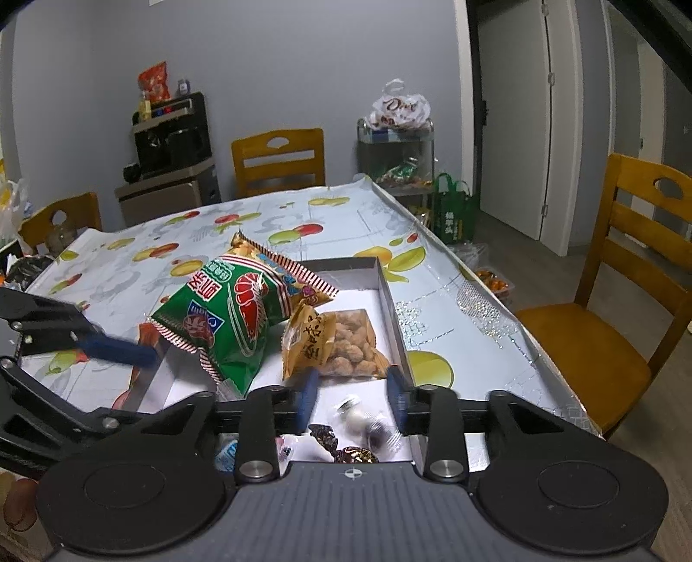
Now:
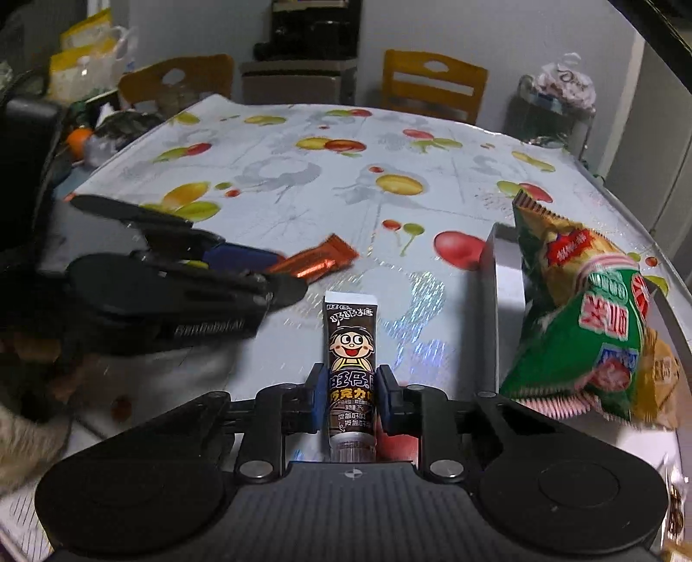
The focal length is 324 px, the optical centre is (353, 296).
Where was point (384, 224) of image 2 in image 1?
[162, 300]
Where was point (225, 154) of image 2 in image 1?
[88, 280]
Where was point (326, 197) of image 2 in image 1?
[135, 293]
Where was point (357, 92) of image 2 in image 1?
[220, 188]
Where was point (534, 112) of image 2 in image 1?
[375, 150]
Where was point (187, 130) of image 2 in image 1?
[69, 265]
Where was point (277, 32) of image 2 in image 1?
[141, 152]
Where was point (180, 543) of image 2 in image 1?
on the gripper
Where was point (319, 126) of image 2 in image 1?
[154, 237]
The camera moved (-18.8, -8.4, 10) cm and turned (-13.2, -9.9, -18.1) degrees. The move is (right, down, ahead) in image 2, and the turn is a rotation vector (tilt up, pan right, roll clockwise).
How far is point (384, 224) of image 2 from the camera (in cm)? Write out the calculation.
Same point in image 1: (162, 300)
Lens distortion: too large to triangulate
Depth by eye: about 28.8 cm
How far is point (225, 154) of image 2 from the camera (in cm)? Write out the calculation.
Same point in image 1: (88, 280)
Lens distortion: too large to triangulate
Depth by eye: about 39.9 cm
